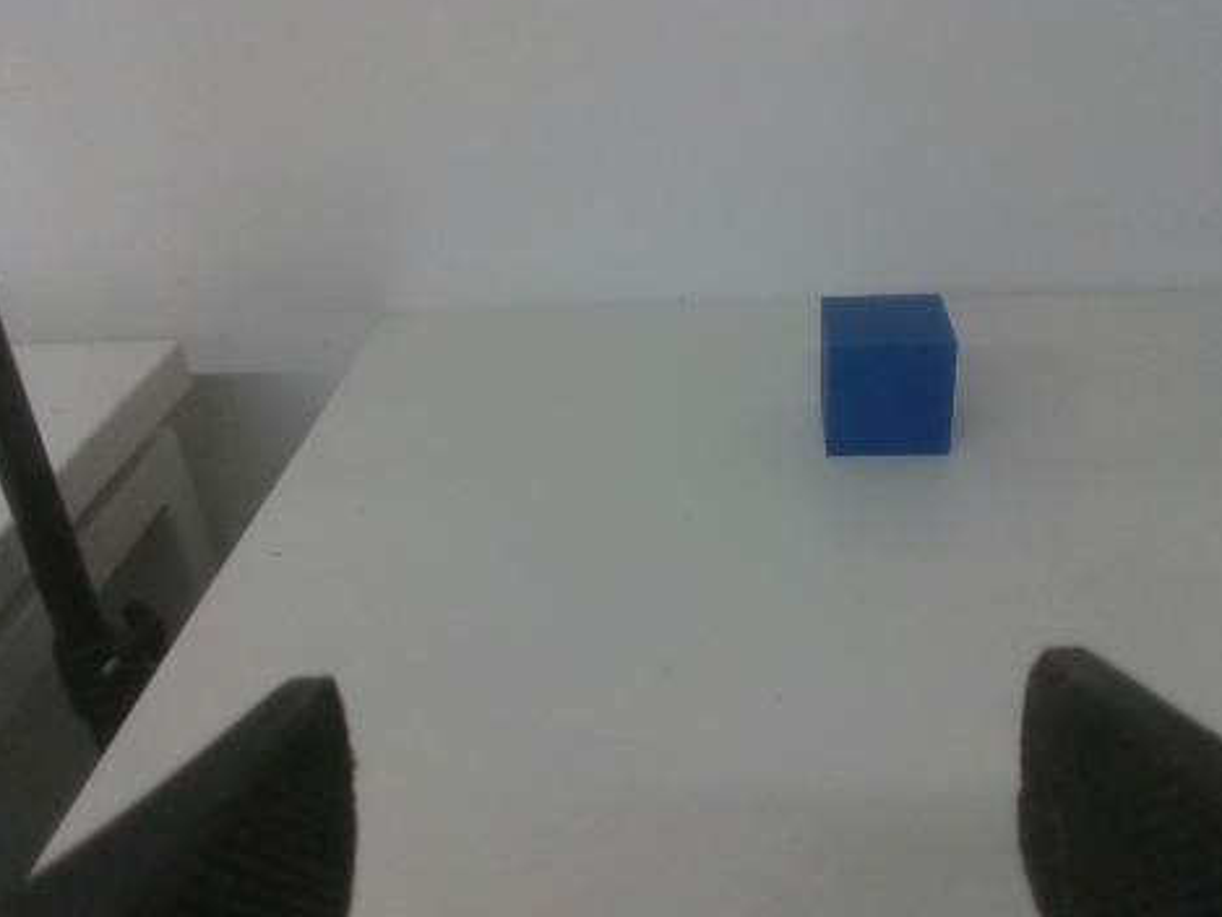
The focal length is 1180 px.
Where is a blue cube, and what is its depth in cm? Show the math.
Pixel: (884, 332)
Opposite edges: (889, 295), (889, 454)
Apparent span = 454 - 295 = 159 px
Actual span ≈ 6.6 cm
Depth = focal length * actual span / apparent span = 1180 * 6.6 / 159 = 49.0 cm
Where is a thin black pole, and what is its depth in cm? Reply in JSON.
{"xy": [102, 660], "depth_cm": 46.8}
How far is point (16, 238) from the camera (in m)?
0.636
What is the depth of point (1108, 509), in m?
0.440
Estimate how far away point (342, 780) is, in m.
0.114
